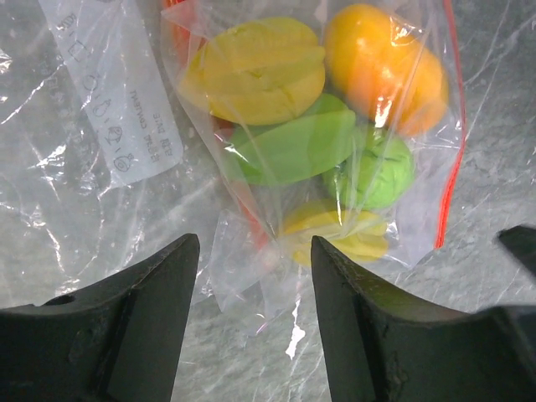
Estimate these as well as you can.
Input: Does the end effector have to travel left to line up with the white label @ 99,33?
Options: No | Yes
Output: Yes
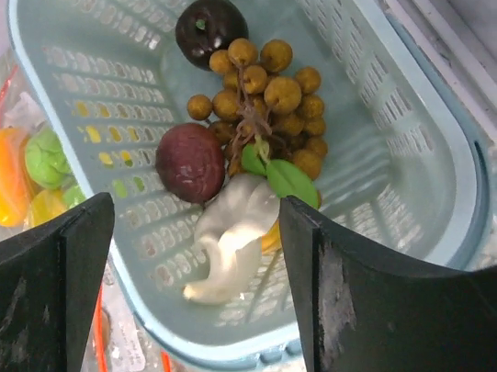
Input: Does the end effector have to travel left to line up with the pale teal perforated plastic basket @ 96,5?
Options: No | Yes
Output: Yes
